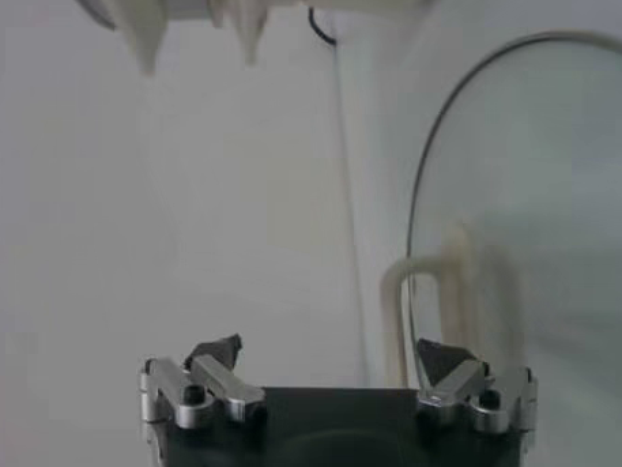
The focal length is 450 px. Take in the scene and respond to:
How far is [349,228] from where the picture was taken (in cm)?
57.5

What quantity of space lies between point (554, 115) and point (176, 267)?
45.4 cm

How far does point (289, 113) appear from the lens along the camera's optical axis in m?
0.58

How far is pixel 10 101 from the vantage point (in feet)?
1.78

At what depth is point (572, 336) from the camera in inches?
7.80

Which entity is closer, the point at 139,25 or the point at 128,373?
the point at 139,25

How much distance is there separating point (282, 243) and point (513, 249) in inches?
14.26

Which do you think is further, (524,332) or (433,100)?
(433,100)

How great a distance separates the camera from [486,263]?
264 mm

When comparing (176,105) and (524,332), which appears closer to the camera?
(524,332)

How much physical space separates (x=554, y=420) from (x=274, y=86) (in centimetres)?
49.6

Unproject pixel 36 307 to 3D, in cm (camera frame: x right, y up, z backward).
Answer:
(-32.2, -8.6, -52.1)

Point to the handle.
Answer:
[398, 324]

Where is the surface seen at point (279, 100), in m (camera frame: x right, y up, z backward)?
(-0.041, 0.174, -0.586)

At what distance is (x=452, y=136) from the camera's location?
0.29 meters

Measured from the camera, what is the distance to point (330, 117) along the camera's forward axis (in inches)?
23.25

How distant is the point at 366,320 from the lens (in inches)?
21.05

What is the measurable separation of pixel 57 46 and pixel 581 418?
64.6 cm
